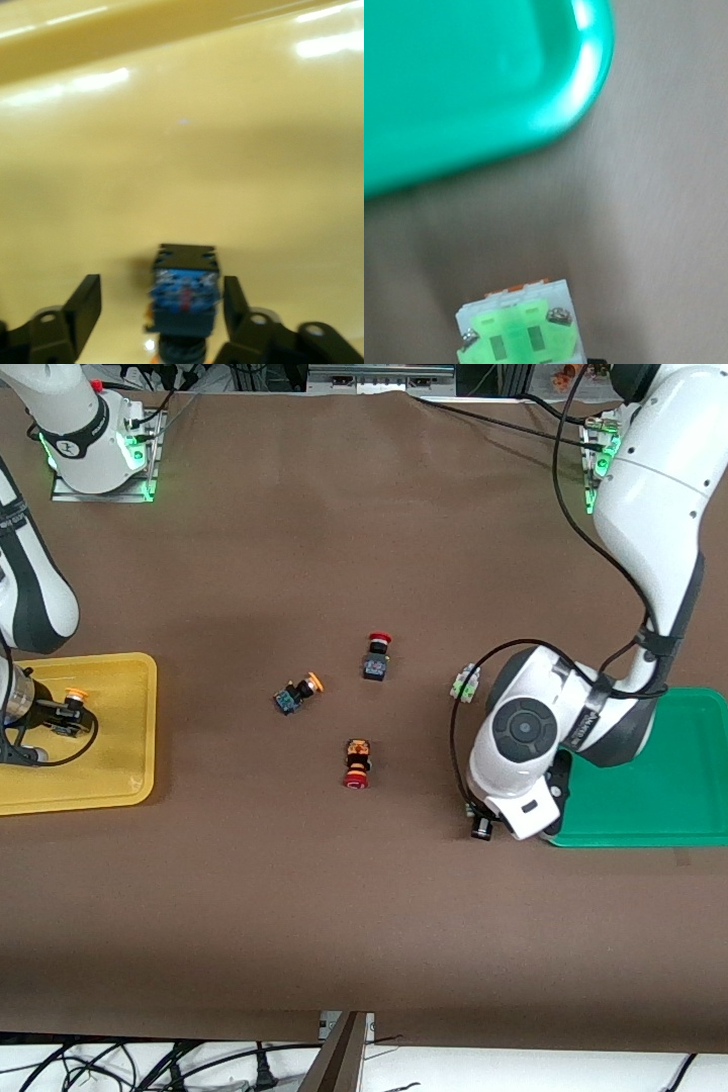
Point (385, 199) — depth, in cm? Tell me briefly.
The z-distance from the camera to point (385, 199) is 17.2 cm.
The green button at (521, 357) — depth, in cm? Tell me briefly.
The z-distance from the camera to the green button at (521, 357) is 12.4 cm.
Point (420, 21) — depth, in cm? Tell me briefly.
The z-distance from the camera to point (420, 21) is 16.9 cm.
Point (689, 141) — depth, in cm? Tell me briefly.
The z-distance from the camera to point (689, 141) is 16.9 cm.
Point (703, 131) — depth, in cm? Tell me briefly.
The z-distance from the camera to point (703, 131) is 16.9 cm.
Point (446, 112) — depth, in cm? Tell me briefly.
The z-distance from the camera to point (446, 112) is 16.9 cm.
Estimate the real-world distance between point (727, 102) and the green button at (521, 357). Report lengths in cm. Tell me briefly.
A string stretched from point (727, 102) to the green button at (521, 357) would measure 12.2 cm.
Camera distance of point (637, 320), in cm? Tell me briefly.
In camera coordinates, point (637, 320) has a depth of 17.1 cm.
